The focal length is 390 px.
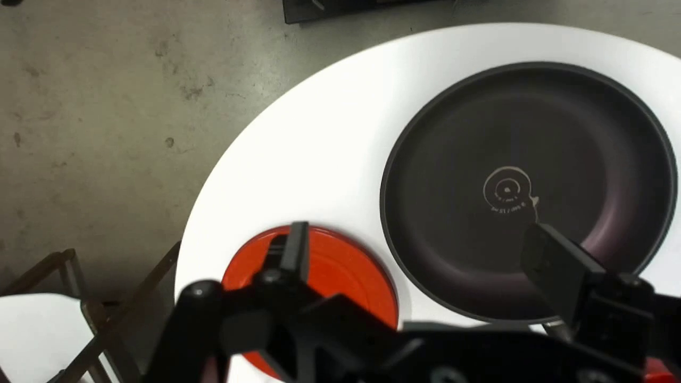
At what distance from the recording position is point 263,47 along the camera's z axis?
1261 mm

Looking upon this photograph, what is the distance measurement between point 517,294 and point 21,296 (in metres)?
1.333

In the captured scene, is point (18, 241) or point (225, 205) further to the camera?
point (18, 241)

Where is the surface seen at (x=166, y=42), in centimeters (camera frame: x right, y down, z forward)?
(-58.2, -50.1, 131.0)

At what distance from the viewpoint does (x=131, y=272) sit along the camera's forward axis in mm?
1618

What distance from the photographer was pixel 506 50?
453mm

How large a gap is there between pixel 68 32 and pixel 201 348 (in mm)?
1670

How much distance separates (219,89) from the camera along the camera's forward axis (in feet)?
4.354

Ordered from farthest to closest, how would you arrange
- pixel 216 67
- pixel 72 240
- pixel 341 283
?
pixel 72 240, pixel 216 67, pixel 341 283

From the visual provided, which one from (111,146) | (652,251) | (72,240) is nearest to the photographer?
(652,251)

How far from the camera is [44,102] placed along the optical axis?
1449mm

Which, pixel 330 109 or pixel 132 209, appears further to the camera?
pixel 132 209

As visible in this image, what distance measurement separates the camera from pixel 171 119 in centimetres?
138.8

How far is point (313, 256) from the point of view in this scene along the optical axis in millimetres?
548

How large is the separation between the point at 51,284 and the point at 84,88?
0.869 meters

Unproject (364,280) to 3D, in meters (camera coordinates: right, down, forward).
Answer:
(0.033, 0.121, 0.532)

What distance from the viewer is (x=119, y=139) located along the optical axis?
1.445 meters

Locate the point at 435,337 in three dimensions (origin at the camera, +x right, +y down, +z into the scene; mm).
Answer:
(23, 35, 94)

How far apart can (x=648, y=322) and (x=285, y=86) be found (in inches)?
50.26

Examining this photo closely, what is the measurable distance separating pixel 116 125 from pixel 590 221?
1.502 m

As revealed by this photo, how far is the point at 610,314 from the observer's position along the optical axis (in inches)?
3.71

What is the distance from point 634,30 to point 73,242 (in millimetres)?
2086

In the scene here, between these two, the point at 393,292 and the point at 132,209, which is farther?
the point at 132,209
